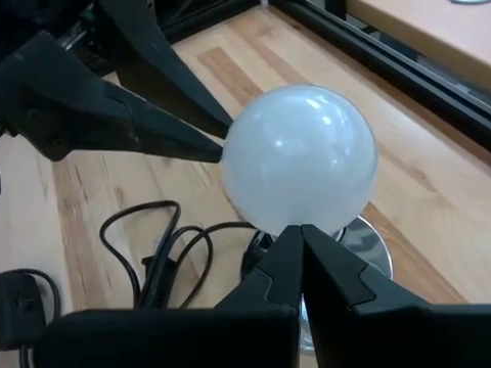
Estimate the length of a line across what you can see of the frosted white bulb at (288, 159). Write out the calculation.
Real span ≈ 5.7 cm
Opposite edges: (222, 161), (376, 158)
Span in pixels = √((376 − 222)² + (161 − 158)²) = 154 px
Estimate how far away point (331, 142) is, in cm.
11.3
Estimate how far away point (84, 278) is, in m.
0.260
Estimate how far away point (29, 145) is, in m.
0.375
